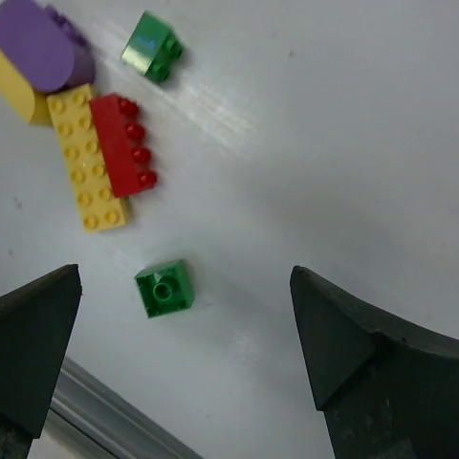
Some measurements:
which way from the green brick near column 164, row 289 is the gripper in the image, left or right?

right

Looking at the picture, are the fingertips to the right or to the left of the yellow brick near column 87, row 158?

right

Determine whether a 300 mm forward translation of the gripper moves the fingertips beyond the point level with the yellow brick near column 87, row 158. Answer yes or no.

Yes.

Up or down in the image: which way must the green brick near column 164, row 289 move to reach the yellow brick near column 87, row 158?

up

